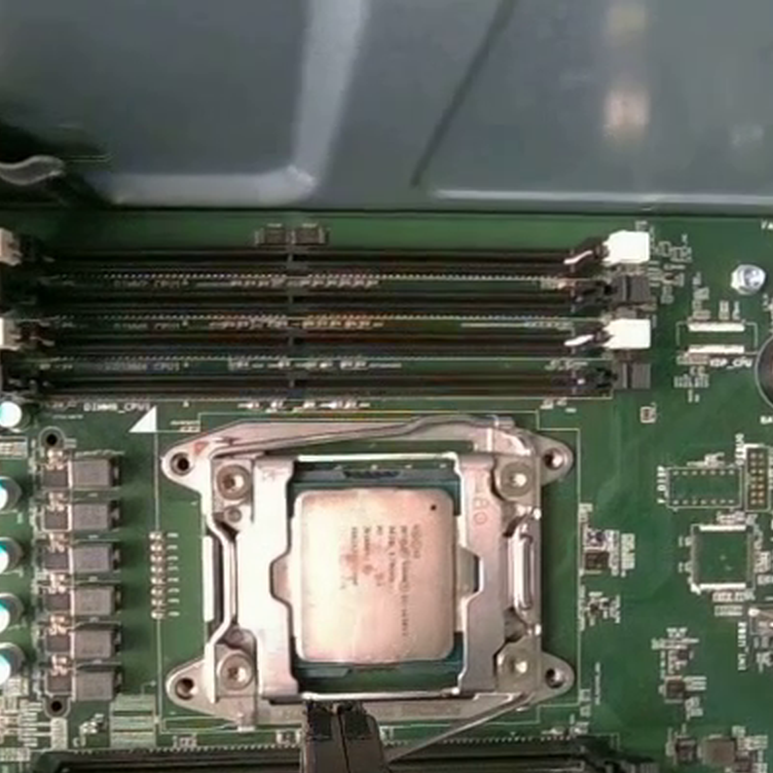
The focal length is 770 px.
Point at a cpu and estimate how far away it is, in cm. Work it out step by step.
Location: (378, 583)
Edge pixels: (368, 487), (368, 664)
Size in pixels = 664 - 487 = 177 px
Real size ≈ 4.4 cm
Depth = focal length · real size / size in pixels = 770 · 4.4 / 177 = 19.1 cm
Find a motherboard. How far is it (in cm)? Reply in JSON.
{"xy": [770, 526], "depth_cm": 20.4}
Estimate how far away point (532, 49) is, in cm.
12.6
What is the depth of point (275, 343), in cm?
19.3
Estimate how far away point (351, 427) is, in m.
0.196
